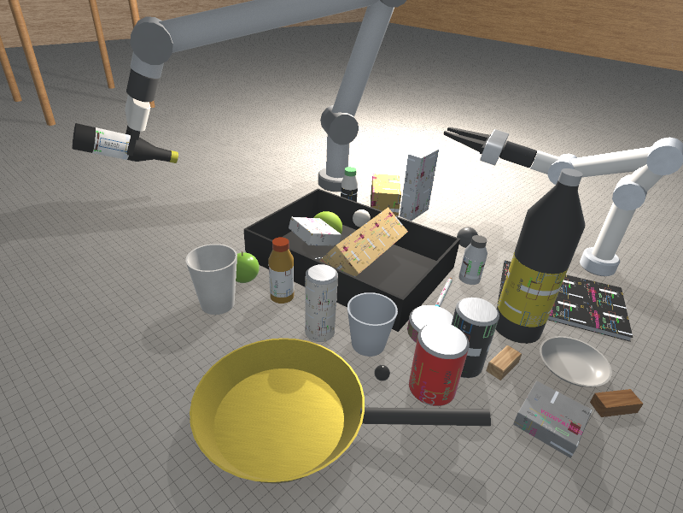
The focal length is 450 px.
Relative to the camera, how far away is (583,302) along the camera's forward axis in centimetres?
90.5

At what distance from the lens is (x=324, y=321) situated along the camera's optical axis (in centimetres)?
75.9

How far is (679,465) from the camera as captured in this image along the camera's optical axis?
2.056ft

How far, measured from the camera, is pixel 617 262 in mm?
992

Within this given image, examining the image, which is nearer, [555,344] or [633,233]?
[555,344]

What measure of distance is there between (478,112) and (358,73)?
1.10m

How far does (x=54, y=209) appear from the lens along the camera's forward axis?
3.688 ft

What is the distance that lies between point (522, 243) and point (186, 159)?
1.09m

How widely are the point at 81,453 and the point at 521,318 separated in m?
0.70

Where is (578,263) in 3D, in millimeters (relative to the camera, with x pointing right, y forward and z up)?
(547, 1042, -17)

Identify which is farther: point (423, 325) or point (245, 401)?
point (423, 325)

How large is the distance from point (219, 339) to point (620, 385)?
67.4 centimetres

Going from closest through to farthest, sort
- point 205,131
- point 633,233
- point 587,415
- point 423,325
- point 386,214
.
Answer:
point 587,415 < point 423,325 < point 386,214 < point 633,233 < point 205,131

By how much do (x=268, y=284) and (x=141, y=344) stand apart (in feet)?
0.86

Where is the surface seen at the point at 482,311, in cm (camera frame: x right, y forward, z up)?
(21.6, 69.1, -8.4)

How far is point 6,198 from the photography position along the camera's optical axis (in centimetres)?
115.9

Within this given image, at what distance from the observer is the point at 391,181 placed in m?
1.22

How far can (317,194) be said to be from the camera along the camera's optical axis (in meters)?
1.13

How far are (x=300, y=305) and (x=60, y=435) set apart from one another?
0.42 m

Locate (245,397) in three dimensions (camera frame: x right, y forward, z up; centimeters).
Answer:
(-14.5, 68.0, -21.2)

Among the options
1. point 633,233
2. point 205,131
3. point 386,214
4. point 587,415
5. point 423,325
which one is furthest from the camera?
point 205,131

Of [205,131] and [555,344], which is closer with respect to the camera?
[555,344]

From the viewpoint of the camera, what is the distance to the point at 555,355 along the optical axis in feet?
2.58
